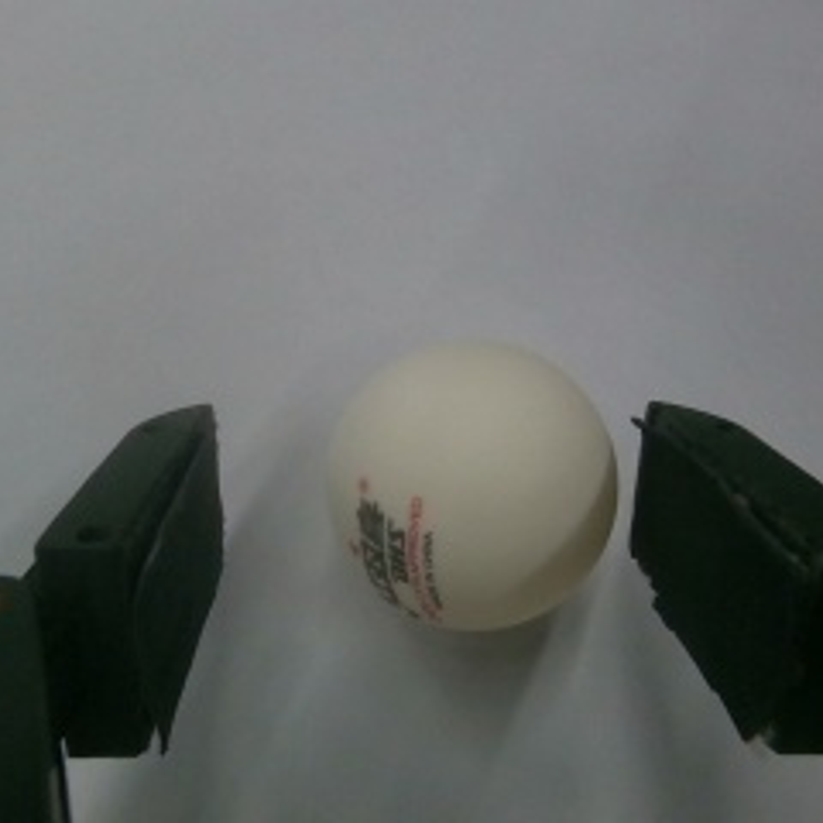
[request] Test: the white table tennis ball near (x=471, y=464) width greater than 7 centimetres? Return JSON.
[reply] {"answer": false}
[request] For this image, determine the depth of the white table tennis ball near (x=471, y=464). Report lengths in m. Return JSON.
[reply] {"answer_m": 0.088}
